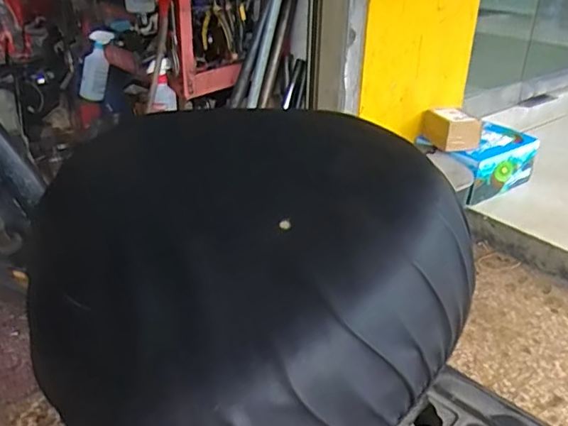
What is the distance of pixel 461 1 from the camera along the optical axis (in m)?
1.497

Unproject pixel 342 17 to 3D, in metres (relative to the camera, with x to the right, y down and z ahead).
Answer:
(0.143, -0.477, 1.338)

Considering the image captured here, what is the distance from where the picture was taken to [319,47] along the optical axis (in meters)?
1.382

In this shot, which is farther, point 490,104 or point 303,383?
point 490,104

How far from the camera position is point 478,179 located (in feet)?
4.832

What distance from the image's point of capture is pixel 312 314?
22.3 centimetres

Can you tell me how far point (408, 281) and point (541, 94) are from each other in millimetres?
2388

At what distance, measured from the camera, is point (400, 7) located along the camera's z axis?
137.6 centimetres

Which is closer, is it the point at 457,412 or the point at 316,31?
the point at 457,412

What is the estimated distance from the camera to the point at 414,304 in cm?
23.7

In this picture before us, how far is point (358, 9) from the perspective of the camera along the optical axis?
52.27 inches

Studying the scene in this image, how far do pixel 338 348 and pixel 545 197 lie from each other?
152.4 centimetres

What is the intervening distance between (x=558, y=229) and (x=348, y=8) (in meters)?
0.762

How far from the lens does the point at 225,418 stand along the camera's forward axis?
0.208 metres

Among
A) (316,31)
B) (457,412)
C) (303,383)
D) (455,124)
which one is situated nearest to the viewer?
(303,383)

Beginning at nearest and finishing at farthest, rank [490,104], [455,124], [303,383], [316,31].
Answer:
[303,383], [316,31], [455,124], [490,104]

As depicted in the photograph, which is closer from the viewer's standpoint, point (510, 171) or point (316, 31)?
point (316, 31)

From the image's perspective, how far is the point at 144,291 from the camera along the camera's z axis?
0.250 metres

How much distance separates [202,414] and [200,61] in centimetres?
130.2

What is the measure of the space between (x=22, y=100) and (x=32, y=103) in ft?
0.114

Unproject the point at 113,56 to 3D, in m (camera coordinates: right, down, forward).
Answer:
(-0.492, -0.453, 1.586)

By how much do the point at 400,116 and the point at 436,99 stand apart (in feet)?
0.467

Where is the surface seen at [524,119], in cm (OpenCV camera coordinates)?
(103.0, -40.0, 235.0)
